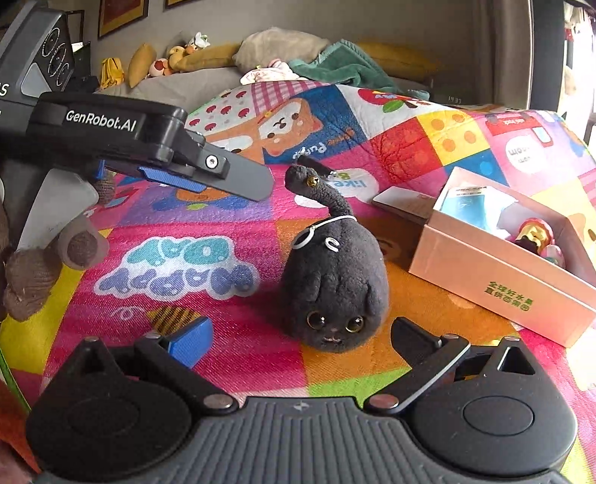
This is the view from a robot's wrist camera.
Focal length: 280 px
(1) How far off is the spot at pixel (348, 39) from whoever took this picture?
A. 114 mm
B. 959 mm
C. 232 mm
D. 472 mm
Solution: B
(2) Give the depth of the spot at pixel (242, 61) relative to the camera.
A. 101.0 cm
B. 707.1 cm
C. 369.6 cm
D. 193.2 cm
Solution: A
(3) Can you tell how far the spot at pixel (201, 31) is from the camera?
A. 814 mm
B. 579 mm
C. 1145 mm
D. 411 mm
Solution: C
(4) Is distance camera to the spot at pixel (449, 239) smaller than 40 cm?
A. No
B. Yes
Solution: B
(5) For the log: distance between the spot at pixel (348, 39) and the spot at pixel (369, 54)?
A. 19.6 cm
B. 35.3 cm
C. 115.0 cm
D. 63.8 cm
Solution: A
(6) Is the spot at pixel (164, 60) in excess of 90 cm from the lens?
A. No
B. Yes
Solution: B
